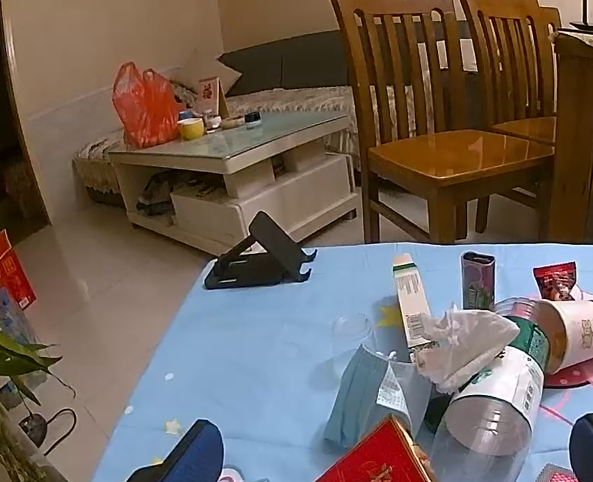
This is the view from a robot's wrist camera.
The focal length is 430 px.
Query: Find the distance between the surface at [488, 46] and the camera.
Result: 127 cm
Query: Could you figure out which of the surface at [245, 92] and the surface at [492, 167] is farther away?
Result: the surface at [245, 92]
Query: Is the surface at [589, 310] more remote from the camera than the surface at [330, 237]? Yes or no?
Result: no
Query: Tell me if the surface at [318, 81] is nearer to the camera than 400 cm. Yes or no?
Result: yes
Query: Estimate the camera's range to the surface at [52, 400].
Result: 116 cm
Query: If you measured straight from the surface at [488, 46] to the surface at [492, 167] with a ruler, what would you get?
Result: 65 cm
